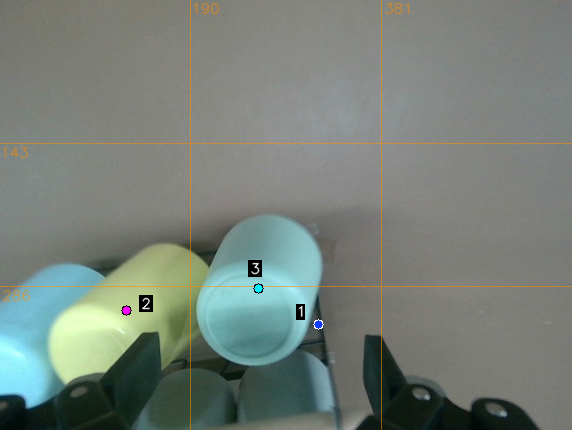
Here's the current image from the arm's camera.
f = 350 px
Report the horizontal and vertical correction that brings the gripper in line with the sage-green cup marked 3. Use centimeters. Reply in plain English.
Correction is 0.4 cm left and 2.2 cm up.
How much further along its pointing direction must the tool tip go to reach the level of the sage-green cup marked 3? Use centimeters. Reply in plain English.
1.3 cm.
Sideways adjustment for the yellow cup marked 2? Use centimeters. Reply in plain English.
7.7 cm left or so.
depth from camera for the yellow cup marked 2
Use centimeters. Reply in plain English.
It's roughly 18.6 cm from the lens.
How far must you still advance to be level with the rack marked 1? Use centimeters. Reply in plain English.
Still 17.1 cm.
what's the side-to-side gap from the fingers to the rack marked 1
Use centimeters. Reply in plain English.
4.2 cm right, approximately.
